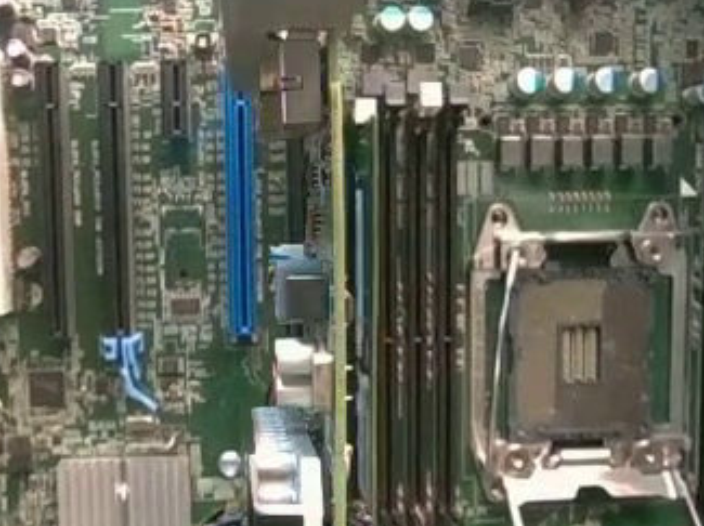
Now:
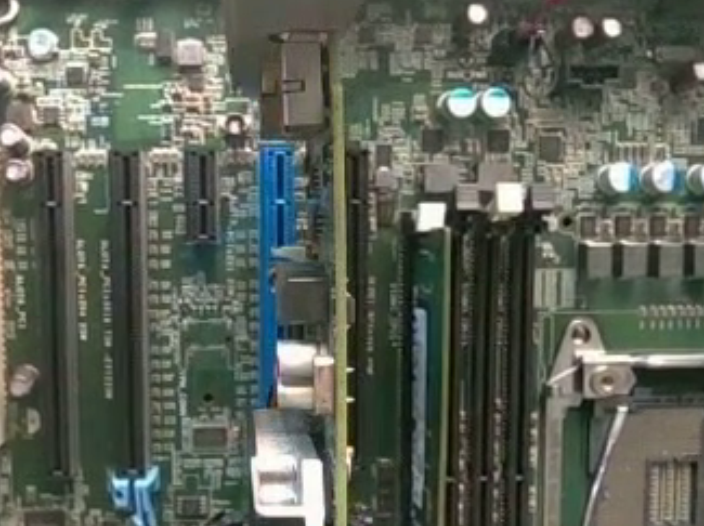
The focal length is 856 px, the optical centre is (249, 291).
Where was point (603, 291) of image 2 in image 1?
[517, 180]
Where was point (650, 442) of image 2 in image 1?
[560, 309]
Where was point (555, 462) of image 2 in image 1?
[479, 327]
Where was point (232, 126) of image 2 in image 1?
[200, 42]
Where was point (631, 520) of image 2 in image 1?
[545, 376]
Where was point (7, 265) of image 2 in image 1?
[13, 161]
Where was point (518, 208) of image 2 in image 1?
[439, 104]
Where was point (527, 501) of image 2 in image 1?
[456, 360]
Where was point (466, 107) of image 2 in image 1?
[395, 22]
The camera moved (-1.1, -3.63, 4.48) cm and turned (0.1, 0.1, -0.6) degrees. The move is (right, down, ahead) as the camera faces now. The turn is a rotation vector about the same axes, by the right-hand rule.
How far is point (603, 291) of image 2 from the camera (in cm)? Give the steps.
Match in image 1: (517, 180)
Lens distortion: small
Without the rotation = (517, 180) rotated by (-0.1, -0.1, 0.6) degrees = (516, 184)
Disparity in y = 184 − 291 = -107 px
Pixels from centre = 184 − 291 = -107 px
Depth = (focal length × move down − pixels from centre × move ahead) / disparity = (856 × (-3.63) − (-107) × 4.48) / (-107) = (-3107.28 − (-479.36)) / (-107) = -2627.92 / (-107) = 24.6 cm
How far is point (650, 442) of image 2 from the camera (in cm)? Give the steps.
Match in image 1: (560, 309)
Lens distortion: small
Without the rotation = (560, 309) rotated by (-0.1, -0.1, 0.6) degrees = (558, 314)
Disparity in y = 314 − 442 = -128 px
Pixels from centre = 314 − 291 = 23 px
Depth = (focal length × move down − pixels from centre × move ahead) / disparity = (856 × (-3.63) − 23 × 4.48) / (-128) = (-3107.28 − 103.04) / (-128) = -3210.32 / (-128) = 25.1 cm
